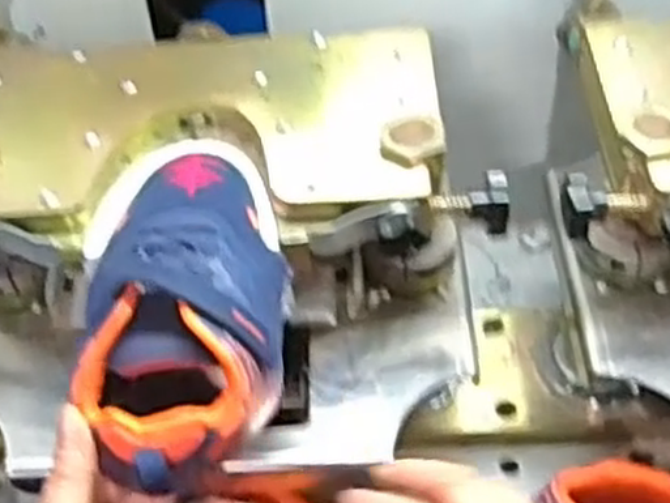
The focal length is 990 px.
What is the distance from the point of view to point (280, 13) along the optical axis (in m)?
0.652

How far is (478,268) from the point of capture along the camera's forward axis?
800mm

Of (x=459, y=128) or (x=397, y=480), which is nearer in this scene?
(x=397, y=480)

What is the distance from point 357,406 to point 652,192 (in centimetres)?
19.5

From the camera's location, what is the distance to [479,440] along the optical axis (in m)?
0.707

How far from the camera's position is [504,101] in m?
0.723

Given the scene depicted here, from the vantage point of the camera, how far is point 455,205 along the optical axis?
0.535 meters

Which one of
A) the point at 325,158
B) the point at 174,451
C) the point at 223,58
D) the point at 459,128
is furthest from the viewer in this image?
the point at 459,128

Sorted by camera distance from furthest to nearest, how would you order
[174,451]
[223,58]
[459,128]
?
1. [459,128]
2. [223,58]
3. [174,451]

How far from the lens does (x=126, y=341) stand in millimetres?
471

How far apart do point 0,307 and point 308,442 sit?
0.702 ft

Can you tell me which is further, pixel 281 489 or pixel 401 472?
pixel 281 489

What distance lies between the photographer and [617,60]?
23.00 inches

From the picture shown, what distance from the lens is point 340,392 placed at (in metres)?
0.557

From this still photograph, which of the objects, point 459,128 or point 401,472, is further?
point 459,128

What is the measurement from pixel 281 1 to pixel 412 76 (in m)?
0.123

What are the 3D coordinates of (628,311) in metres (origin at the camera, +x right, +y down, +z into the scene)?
(0.174, 0.035, 0.597)

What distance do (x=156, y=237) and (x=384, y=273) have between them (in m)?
0.152

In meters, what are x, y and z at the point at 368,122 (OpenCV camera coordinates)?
(0.019, -0.072, 0.555)

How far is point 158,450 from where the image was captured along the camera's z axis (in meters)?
0.432

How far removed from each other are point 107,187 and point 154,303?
11.1cm

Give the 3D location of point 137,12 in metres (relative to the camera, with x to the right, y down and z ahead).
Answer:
(-0.130, -0.158, 0.645)

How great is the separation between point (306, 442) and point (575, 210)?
0.189 metres
